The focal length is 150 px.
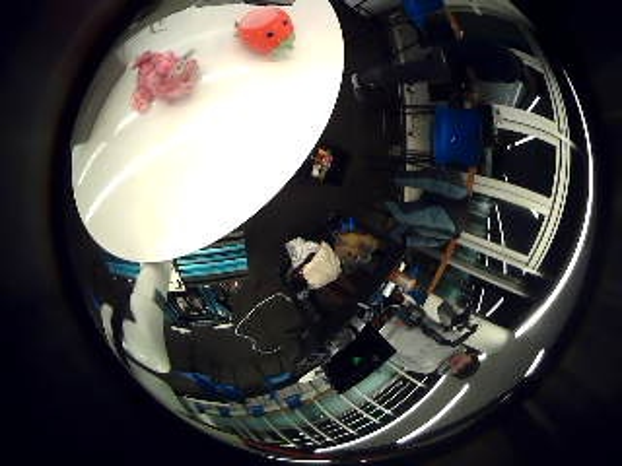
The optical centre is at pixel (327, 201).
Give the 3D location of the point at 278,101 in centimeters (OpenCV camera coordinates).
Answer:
(-11.8, -22.2, 29.0)

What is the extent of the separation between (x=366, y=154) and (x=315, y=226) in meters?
0.96

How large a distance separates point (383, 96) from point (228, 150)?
1951mm

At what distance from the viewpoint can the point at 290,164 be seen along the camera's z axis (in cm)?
35.0

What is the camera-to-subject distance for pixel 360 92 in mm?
1318

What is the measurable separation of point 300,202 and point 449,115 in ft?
4.60

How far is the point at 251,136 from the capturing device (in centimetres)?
28.1

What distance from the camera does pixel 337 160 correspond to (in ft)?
3.95

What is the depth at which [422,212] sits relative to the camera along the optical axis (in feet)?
3.26

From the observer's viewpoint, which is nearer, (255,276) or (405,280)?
(405,280)

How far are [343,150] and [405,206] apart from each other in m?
0.68

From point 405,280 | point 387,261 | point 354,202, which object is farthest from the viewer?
point 354,202

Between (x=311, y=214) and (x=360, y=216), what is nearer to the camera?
(x=311, y=214)

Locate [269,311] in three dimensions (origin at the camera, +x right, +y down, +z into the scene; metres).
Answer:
(-0.673, 1.281, 1.277)

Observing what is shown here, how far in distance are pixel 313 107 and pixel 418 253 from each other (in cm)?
314.7

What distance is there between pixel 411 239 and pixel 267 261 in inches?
50.87

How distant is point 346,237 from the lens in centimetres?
105.3

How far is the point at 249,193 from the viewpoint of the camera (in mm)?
309

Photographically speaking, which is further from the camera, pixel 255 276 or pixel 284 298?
pixel 284 298

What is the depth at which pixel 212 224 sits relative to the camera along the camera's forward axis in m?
0.27

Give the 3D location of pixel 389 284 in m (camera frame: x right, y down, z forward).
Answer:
(0.429, 0.622, 0.890)

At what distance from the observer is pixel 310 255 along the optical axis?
3.561ft

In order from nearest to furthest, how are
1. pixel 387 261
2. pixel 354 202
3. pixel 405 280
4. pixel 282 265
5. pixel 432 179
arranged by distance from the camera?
1. pixel 405 280
2. pixel 387 261
3. pixel 432 179
4. pixel 282 265
5. pixel 354 202
